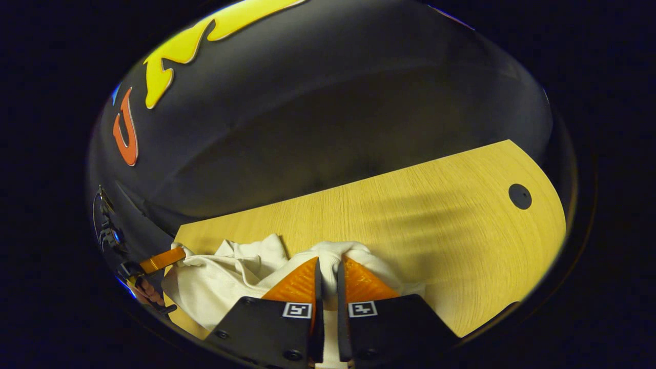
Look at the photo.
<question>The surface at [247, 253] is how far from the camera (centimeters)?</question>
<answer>About 23.2 centimeters from the camera.</answer>
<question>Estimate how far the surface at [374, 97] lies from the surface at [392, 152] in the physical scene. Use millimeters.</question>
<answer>Around 106 millimeters, point to point.</answer>
